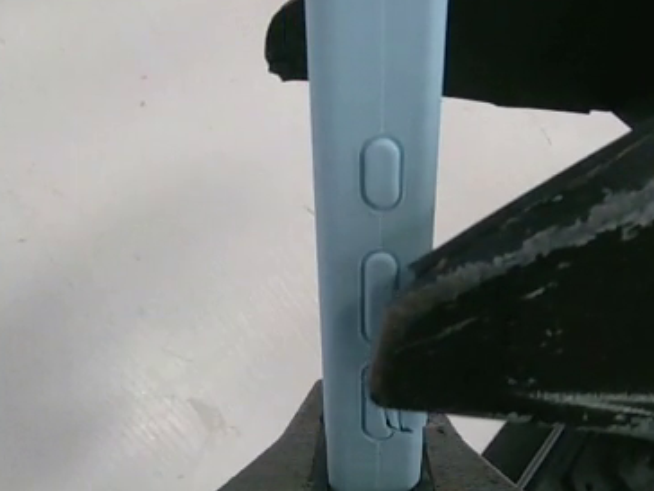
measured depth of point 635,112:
16.1 cm.
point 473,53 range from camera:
15.0 cm.
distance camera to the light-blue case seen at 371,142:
6.5 cm.
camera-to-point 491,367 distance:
6.8 cm.
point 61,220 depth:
32.7 cm.
